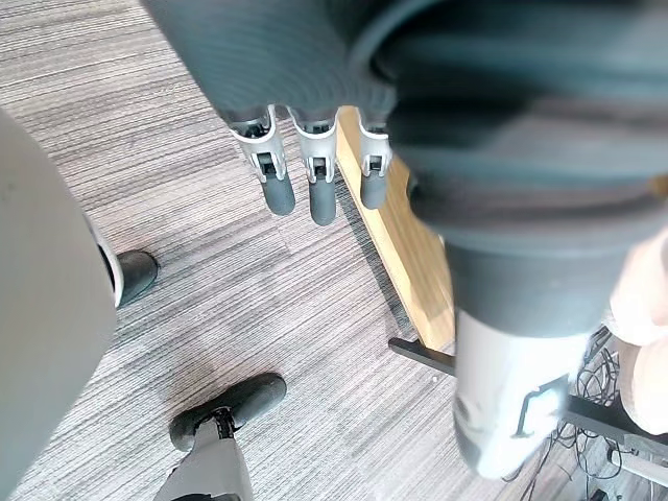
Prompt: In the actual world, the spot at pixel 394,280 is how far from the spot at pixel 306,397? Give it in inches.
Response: It's about 10.8in.

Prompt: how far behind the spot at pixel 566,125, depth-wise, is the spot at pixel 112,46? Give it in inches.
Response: Close to 16.7in.

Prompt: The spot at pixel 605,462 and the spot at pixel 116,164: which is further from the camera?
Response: The spot at pixel 605,462 sits farther back.

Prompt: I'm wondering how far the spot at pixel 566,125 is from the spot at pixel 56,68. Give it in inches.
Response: Approximately 25.3in.

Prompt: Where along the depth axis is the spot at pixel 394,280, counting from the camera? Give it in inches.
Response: Roughly 22.7in from the viewpoint.

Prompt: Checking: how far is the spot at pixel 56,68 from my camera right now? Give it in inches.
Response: The depth is 17.2in.

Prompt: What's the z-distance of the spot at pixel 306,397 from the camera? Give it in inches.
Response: Somewhere near 23.2in.

